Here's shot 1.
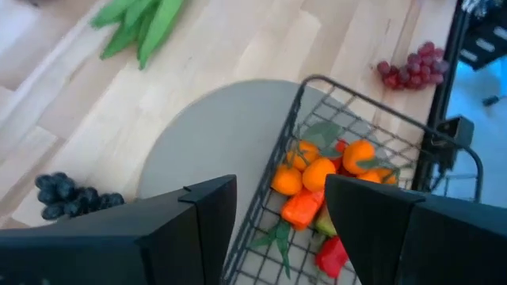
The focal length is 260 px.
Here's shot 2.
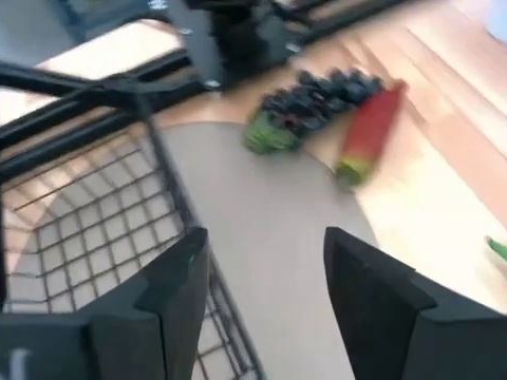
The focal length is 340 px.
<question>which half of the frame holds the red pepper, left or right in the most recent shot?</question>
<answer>right</answer>
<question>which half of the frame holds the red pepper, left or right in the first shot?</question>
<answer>right</answer>
